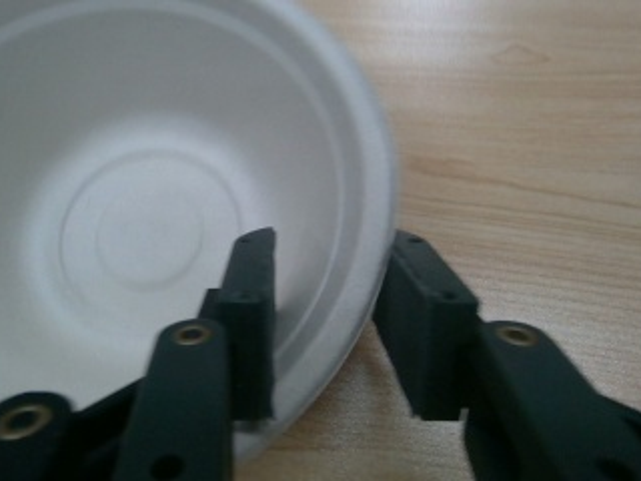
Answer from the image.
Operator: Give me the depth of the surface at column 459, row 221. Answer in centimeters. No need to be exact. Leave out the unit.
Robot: 14
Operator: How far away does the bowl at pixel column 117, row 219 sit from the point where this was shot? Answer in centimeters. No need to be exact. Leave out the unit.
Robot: 14
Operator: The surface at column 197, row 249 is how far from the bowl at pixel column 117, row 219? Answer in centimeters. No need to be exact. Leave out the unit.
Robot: 3
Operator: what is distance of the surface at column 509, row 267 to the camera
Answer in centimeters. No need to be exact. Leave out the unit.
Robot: 14
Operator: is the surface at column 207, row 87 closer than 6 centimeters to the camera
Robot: No.
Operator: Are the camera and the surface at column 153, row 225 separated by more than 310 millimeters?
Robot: No.
